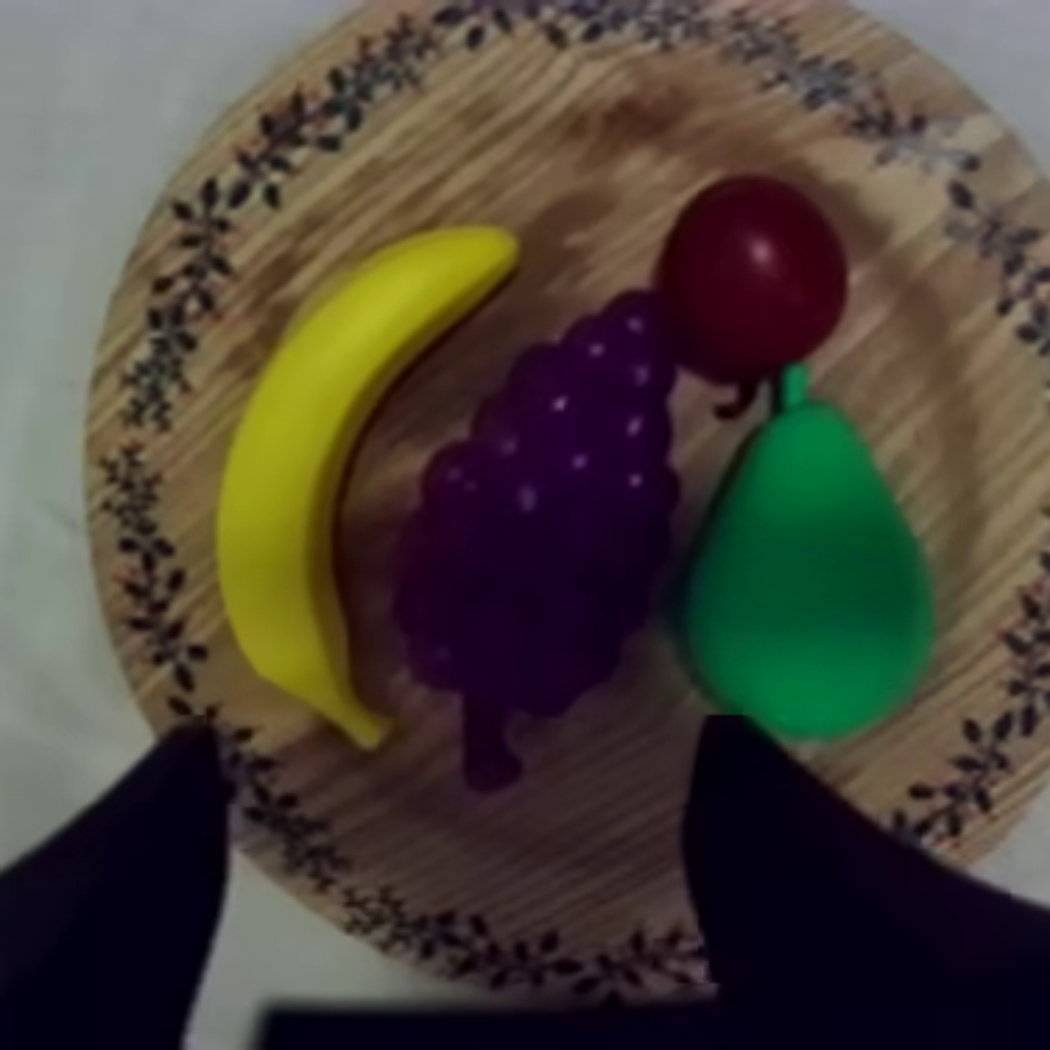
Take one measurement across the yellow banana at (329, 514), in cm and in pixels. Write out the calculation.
Physical span ≈ 13.5 cm
Edge pixels: (281, 689), (404, 242)
Span in pixels = sqrt((404 - 281)^2 + (689 - 242)^2) = 464 px
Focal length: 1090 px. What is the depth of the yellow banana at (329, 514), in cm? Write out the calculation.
Depth = focal length * physical span / span in pixels = 1090 * 13.5 / 464 = 31.7 cm
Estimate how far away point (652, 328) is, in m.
0.282
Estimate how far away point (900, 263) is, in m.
0.279
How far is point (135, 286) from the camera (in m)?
0.332
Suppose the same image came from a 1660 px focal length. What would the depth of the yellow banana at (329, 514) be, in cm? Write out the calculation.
Depth = focal length * physical span / span in pixels = 1660 * 13.5 / 464 = 48.3 cm
